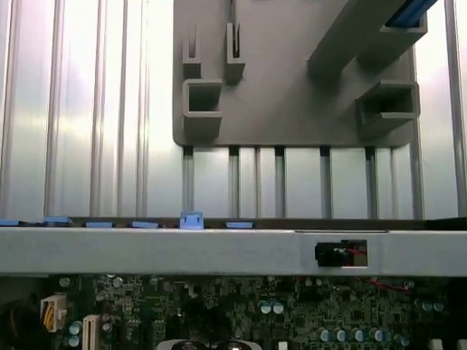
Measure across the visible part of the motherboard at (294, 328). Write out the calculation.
Actual span: about 28.8 cm
Endpoints: (65, 322), (441, 332)
Apparent span = sqrt((441 - 65)^2 + (332 - 322)^2) = 376 px
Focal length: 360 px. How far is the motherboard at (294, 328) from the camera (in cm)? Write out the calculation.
Distance from the camera = focal length * actual span / apparent span = 360 * 28.8 / 376 = 27.6 cm
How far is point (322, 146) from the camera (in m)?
0.309
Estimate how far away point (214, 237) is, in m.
0.133
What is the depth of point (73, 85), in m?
0.313
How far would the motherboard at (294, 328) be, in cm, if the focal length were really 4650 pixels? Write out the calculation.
Distance from the camera = focal length * actual span / apparent span = 4650 * 28.8 / 376 = 356.2 cm
